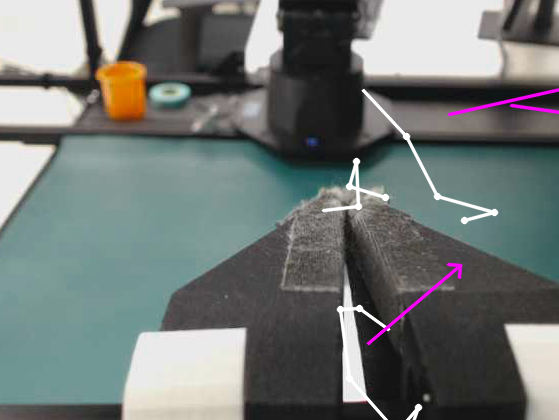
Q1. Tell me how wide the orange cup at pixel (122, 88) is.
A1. about 5.5 cm

